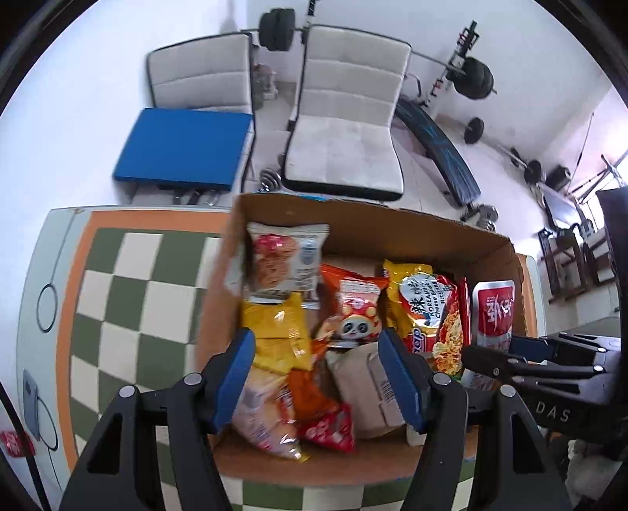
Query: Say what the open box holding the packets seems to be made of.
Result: Brown cardboard
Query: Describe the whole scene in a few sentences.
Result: An open box full of colourful snack packets sits on a checkered table, with black and blue gripper fingers reaching in from the bottom of the view. Behind the table are two pale padded chairs, one with a blue cushion on it. Barbells, dumbbells and other gym equipment stand in the background.
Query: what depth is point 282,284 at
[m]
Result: 0.256 meters
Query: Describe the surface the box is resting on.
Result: The box rests on a table with a green and white checkered top and an orange-brown border.
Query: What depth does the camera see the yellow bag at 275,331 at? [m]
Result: 0.225 meters
